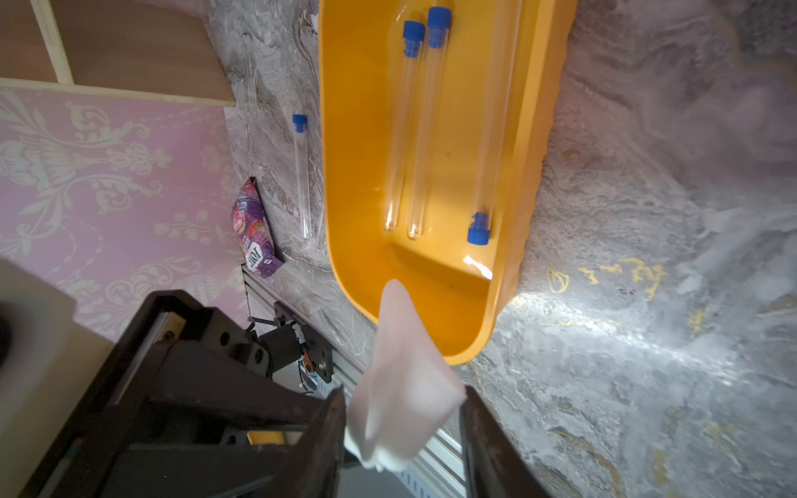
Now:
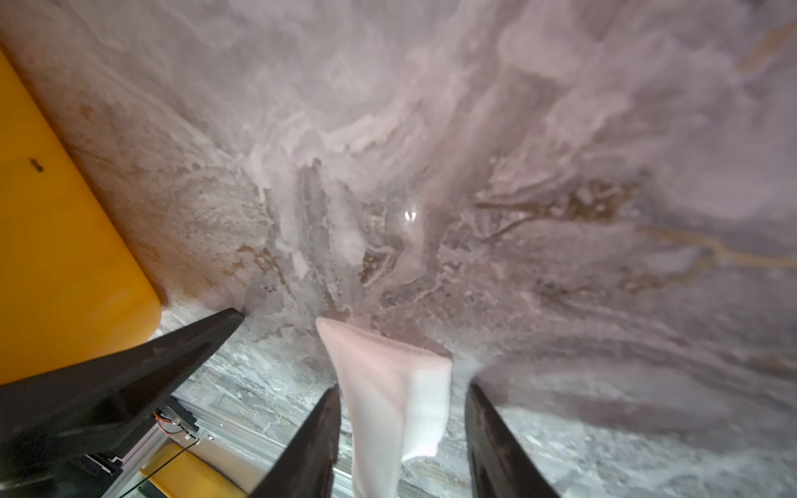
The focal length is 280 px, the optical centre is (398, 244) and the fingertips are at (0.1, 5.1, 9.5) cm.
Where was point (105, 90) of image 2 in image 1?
[610, 149]
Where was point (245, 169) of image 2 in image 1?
[705, 217]
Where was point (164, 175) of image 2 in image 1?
[602, 199]
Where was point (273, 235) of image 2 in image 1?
[682, 259]
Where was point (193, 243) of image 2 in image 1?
[570, 242]
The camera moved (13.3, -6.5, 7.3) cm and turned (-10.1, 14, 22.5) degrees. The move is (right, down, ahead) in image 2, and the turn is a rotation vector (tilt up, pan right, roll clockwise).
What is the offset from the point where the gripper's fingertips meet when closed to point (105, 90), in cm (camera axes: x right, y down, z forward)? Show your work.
Match in image 1: (610, 149)
Lens distortion: small
With the camera's turn undone = (610, 149) rotated by (10.1, -14, -22.5) degrees = (476, 46)
Shift in x = 476 - 105 = 371 px
Pixels from centre = 476 - 398 = 78 px
Depth = (focal length × move right - pixels from centre × move ahead) / shift = (280 × 13.3 - 78 × 7.3) / 371 = (3724 - 569.4) / 371 = 3154.6 / 371 = 8.5 cm
Right of the camera ≈ -8.9 cm
Down from the camera ≈ -4.4 cm
From the fingertips = (right, down, depth) - fingertips = (-8.9, -4.4, 8.5) - (0.1, 5.1, 9.5) = (-9.0, -9.5, -1.0) cm
Between the fingers? no
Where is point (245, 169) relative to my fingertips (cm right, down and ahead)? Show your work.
Match in image 1: (705, 217)
Lens distortion: small
With the camera's turn undone = (705, 217) rotated by (10.1, -14, -22.5) degrees = (563, 87)
Shift in x = 563 - 245 = 318 px
Pixels from centre = 563 - 398 = 165 px
Depth = (focal length × move right - pixels from centre × move ahead) / shift = (280 × 13.3 - 165 × 7.3) / 318 = (3724 - 1204.5) / 318 = 2519.5 / 318 = 7.9 cm
Right of the camera = (x - centre x) × depth / focal length = (245 - 398) × 7.9 / 280 = -4.3 cm
Down from the camera = (y - centre y) × depth / focal length = (169 - 244) × 7.9 / 280 = -2.1 cm
From the fingertips = (right, down, depth) - fingertips = (-4.3, -2.1, 7.9) - (0.1, 5.1, 9.5) = (-4.4, -7.2, -1.6) cm
Between the fingers? no
